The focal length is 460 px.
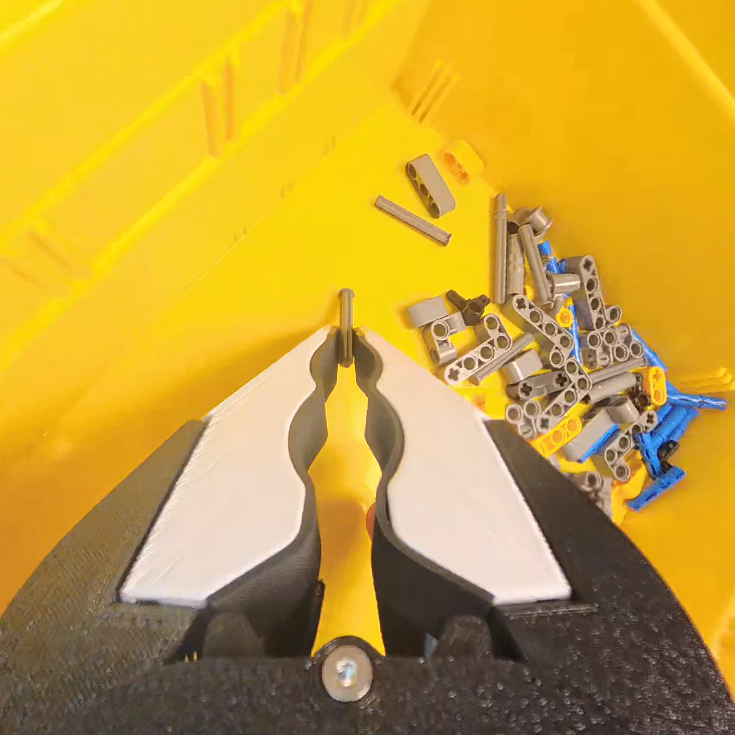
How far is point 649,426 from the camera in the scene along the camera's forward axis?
18.7 centimetres

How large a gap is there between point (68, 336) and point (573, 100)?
154mm

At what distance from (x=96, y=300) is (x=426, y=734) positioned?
106 mm

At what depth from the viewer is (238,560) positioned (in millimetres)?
67

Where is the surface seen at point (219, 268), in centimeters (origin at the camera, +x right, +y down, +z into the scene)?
(-5.0, -3.3, 15.3)

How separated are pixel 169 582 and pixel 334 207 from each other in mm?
136

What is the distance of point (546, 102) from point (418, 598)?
14.6cm

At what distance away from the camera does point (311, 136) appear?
5.62 inches

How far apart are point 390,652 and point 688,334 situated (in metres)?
0.160

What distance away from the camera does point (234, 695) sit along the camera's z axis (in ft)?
0.159

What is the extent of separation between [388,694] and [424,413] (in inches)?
2.19

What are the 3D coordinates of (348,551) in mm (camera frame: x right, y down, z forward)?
(-7, 64, 157)

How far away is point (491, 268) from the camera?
0.181 metres

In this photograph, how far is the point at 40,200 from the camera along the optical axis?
72 millimetres

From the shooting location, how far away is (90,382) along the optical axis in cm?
13.5

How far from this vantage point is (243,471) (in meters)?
0.082

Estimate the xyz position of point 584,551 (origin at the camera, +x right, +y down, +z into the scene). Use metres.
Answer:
(0.033, 0.028, 0.070)

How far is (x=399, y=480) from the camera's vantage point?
0.081 m
